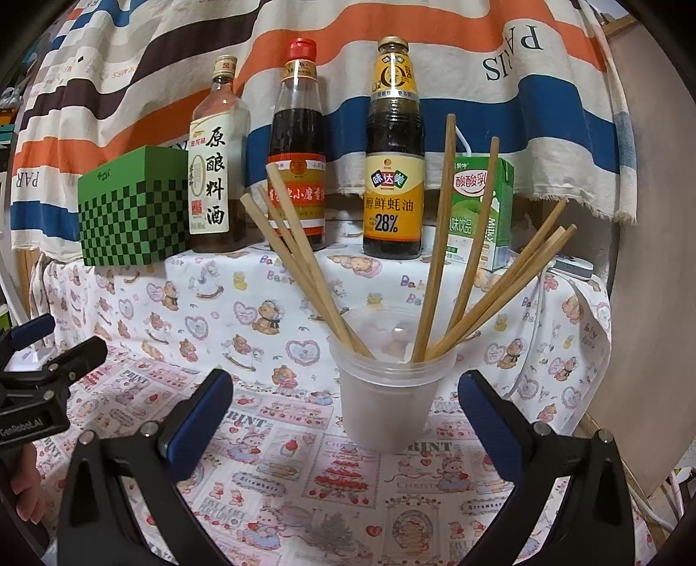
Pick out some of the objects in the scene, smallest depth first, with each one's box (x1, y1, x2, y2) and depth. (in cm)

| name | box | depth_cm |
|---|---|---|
| wooden chopstick | [411, 114, 456, 363] | 13.4 |
| wooden chopstick | [425, 224, 576, 360] | 13.5 |
| wooden chopstick | [447, 136, 499, 331] | 14.0 |
| clear plastic cup | [329, 307, 457, 452] | 16.9 |
| wooden chopstick | [241, 194, 373, 357] | 17.1 |
| wooden chopstick | [258, 188, 304, 266] | 17.4 |
| green milk carton | [446, 156, 514, 271] | 21.3 |
| cooking wine bottle | [188, 55, 250, 253] | 22.2 |
| soy sauce bottle | [363, 36, 425, 259] | 22.2 |
| soy sauce bottle | [268, 38, 326, 251] | 23.1 |

